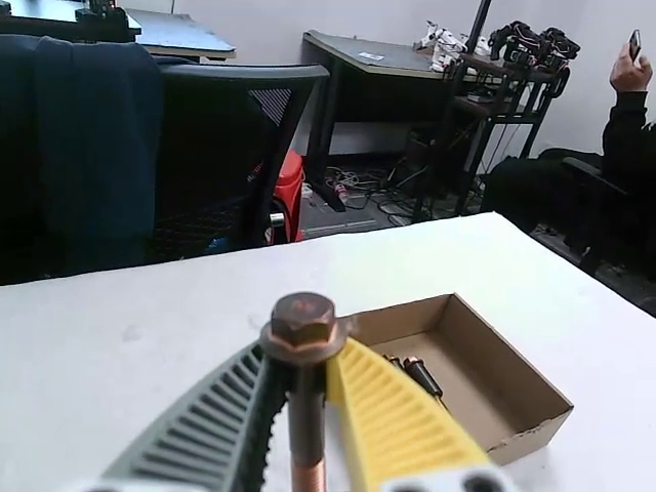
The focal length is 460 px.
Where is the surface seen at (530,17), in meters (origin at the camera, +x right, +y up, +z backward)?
(1.183, 1.366, -2.736)

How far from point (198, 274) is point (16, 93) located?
331 millimetres

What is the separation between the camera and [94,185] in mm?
673

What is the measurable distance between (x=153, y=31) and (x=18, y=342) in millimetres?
1650

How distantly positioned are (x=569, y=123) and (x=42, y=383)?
289.4 centimetres

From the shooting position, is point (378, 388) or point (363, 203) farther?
point (363, 203)

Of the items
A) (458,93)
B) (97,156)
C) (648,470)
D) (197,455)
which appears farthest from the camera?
(458,93)

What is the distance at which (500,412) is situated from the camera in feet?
1.67

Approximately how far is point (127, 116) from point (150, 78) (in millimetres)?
61

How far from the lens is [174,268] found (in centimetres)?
62.1

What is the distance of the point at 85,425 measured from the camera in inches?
15.95

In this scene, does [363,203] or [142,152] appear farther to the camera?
[363,203]

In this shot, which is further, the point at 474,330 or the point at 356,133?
the point at 356,133

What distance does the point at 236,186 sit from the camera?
0.93 meters

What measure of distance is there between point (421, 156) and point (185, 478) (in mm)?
2744

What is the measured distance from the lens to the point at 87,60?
595 millimetres

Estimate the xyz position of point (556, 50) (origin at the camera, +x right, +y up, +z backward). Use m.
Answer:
(1.092, 0.960, -2.241)

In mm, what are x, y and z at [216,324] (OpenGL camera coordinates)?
(-132, -87, -542)

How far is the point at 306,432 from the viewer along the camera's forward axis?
0.13 m

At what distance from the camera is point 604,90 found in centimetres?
248.0

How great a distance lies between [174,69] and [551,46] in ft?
6.99

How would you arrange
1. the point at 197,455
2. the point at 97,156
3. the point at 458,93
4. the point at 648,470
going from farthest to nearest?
the point at 458,93
the point at 97,156
the point at 648,470
the point at 197,455

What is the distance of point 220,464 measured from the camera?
8.1 centimetres
